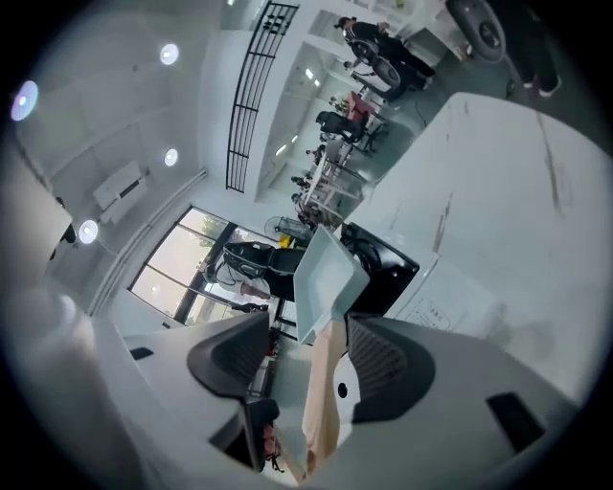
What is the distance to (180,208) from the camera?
4418mm

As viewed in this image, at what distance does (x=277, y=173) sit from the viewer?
6.859 meters

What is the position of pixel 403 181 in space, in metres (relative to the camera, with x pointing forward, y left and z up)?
(0.311, -0.244, 0.154)

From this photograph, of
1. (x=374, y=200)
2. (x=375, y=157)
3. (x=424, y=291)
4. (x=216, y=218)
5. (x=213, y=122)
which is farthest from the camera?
(x=216, y=218)

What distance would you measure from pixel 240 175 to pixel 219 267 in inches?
205.98

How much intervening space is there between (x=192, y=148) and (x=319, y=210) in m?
5.574

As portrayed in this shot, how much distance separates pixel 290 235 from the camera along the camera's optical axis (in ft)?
15.806

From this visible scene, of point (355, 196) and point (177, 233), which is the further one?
point (177, 233)

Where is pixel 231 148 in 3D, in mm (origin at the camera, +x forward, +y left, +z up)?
(4323, 2744, 3366)

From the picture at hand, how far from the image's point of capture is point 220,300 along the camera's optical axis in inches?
144.38

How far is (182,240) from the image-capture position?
4128 mm

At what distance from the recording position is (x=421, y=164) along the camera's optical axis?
0.264m

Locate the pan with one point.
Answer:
[321,278]

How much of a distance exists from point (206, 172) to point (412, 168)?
735.5cm

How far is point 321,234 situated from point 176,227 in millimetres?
6255

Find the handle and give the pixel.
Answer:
(324, 403)

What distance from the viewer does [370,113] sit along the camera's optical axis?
2.047 meters

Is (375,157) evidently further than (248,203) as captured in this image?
No

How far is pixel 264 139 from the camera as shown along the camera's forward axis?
3.928 meters
